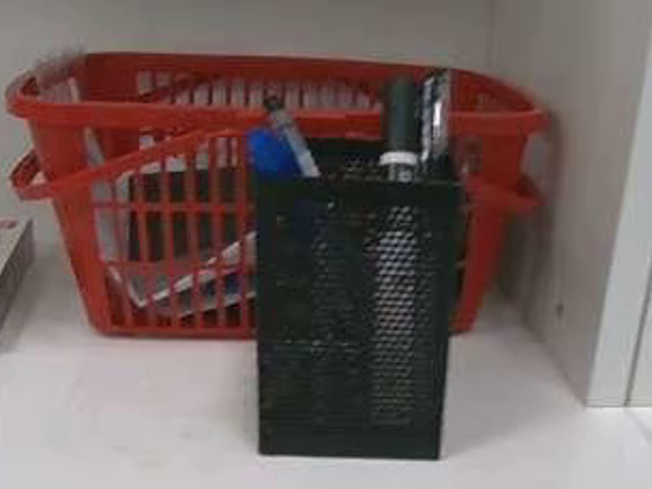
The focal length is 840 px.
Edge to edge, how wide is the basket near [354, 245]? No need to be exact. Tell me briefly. Best guess: 68 millimeters.
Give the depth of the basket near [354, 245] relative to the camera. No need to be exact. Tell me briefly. Somewhere near 290 millimeters.
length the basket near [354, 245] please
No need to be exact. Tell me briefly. 129 millimeters, roughly.
